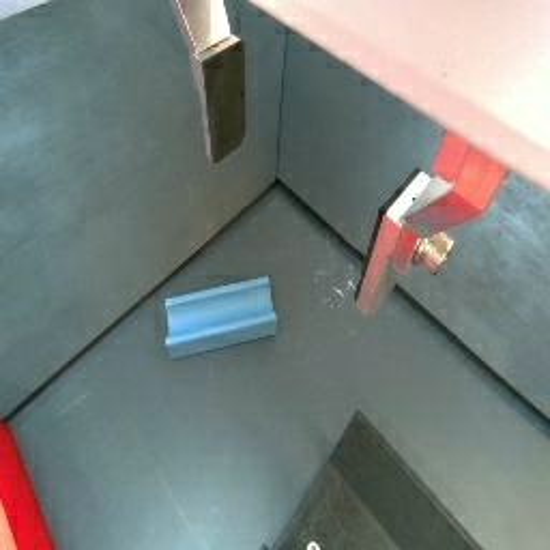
Q1. How much farther off is the spot at 108,209 than the spot at 67,471 (metres)? Number only.
A1. 0.046

Q2. the depth at the spot at 366,209 (metres)? Number only.
A2. 0.355

Q3. Report the depth value at the spot at 520,383. Measure in metres. Number only.
A3. 0.286

Q4. Tell me the distance from the viewpoint to the spot at 52,473. Measure in metres. Number only.
A4. 0.267

Q5. distance from camera to the spot at 295,97 (metres)? Number only.
A5. 0.399

Q6. How far away does the spot at 329,209 sit from the point where this was shot (metres)? Number only.
A6. 0.377

